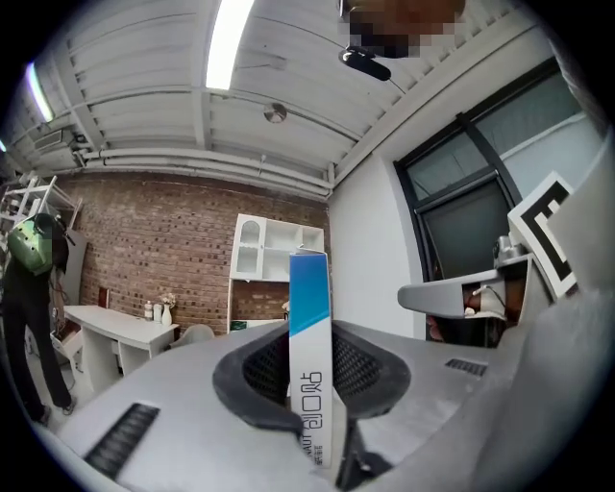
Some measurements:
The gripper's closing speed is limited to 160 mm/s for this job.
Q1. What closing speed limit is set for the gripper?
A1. 160 mm/s

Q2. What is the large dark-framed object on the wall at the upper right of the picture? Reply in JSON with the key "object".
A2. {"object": "window"}

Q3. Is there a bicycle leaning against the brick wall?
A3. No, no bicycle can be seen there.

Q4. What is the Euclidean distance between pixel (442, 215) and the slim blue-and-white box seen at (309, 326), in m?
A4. approximately 1.86 m

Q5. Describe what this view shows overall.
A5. A fisheye view shows a room with a brick wall, a white ceiling with lights and pipes, and white furniture. A slim blue-and-white box stands upright in the center, near the dark gripper fingers. Someone in dark trousers is on the left, and there is a dark-framed window on the right.

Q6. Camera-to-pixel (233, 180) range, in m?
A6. approximately 1.84 m

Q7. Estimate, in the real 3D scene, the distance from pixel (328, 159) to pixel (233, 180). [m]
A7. approximately 1.44 m

